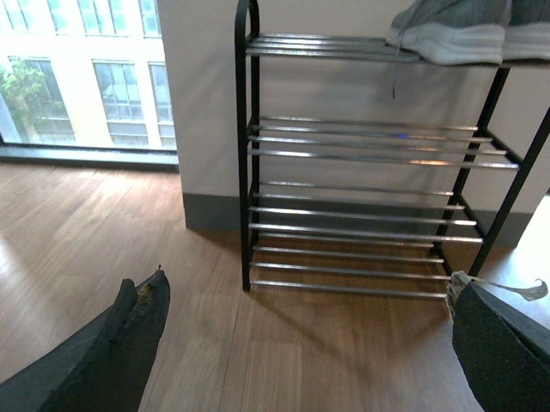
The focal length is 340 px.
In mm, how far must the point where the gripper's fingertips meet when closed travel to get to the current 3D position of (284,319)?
630

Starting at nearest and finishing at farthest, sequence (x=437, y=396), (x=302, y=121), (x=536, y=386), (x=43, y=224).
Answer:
(x=536, y=386) < (x=437, y=396) < (x=302, y=121) < (x=43, y=224)

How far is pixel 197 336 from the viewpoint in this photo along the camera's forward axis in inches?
26.02

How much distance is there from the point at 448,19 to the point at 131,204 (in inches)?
37.73

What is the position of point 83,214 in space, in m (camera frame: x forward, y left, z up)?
(1.024, 0.574, -0.009)

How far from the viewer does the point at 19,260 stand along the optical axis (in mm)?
840

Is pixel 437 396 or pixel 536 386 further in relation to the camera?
pixel 437 396

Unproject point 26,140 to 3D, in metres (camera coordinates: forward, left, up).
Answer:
(1.376, 1.007, 0.287)

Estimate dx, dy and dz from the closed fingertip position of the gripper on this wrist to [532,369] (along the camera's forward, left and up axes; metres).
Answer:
(-0.032, -0.044, -0.011)

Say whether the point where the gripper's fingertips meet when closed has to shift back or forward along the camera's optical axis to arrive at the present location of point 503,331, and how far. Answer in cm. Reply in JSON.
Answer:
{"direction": "back", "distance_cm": 2.5}

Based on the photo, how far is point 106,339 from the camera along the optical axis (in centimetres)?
7.0

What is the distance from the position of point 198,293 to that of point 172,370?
17.4cm

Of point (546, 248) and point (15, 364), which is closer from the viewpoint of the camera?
point (15, 364)

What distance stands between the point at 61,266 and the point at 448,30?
2.957 feet

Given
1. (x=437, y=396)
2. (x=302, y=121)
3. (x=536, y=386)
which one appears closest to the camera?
(x=536, y=386)

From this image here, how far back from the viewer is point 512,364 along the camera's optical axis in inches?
2.93

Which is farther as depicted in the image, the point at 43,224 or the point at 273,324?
the point at 43,224

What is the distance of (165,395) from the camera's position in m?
0.571

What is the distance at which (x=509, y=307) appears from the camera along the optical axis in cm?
8.3

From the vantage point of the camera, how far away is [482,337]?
8.3cm

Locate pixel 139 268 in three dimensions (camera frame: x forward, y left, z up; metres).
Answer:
(0.810, 0.320, -0.135)

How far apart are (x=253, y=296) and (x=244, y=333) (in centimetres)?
9.3

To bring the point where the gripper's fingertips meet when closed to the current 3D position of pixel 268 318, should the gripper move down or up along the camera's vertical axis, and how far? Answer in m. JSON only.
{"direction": "down", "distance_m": 0.199}

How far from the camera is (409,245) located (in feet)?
2.804

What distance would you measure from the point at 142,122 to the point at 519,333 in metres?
1.411

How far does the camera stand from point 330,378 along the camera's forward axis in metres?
0.598

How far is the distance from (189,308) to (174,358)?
0.111 meters
